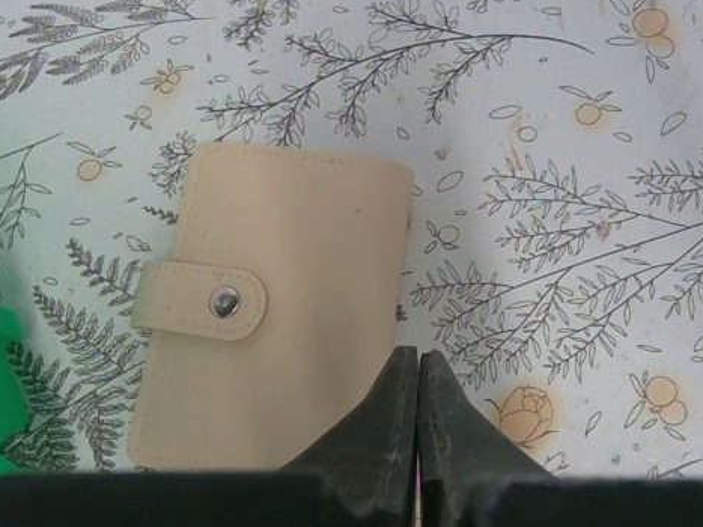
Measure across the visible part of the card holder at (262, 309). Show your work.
Real size ≈ 8.0 cm
Edge pixels: (136, 297), (393, 328)
Size in pixels = √((393 − 136)² + (328 − 297)²) = 259 px
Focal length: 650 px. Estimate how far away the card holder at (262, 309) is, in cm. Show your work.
Distance = focal length × real size / size in pixels = 650 × 8.0 / 259 = 20.1 cm
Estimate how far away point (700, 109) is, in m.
0.227
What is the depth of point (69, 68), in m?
0.239
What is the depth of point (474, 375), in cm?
21.2
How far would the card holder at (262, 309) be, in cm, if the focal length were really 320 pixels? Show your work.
Distance = focal length × real size / size in pixels = 320 × 8.0 / 259 = 9.9 cm
